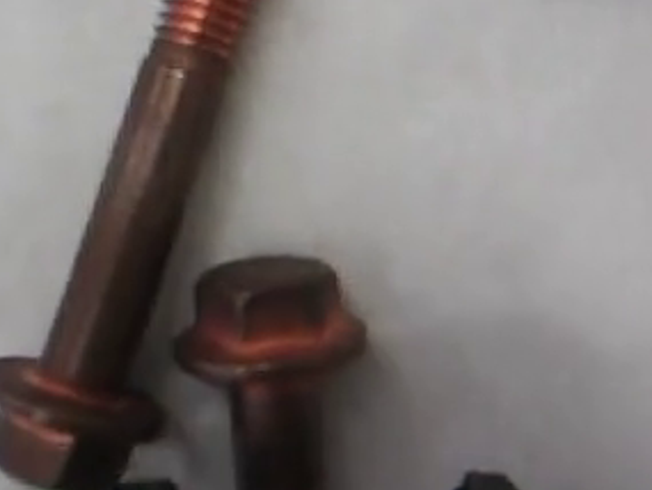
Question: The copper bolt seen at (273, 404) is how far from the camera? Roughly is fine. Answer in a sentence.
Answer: The camera depth at the copper bolt seen at (273, 404) is 11 centimeters.

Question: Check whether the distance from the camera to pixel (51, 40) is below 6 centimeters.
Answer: No.

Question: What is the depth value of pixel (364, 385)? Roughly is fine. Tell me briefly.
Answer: The image puts pixel (364, 385) at a depth of 13 centimeters.

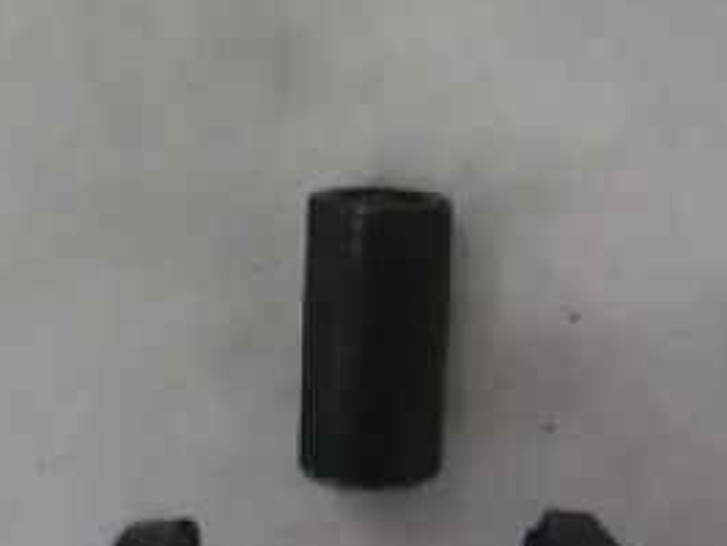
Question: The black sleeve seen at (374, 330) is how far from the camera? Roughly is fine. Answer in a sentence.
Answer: The camera depth at the black sleeve seen at (374, 330) is 16 centimeters.

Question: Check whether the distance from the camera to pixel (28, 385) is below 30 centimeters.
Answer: Yes.

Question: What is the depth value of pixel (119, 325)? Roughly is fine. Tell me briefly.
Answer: The image puts pixel (119, 325) at a depth of 18 centimeters.

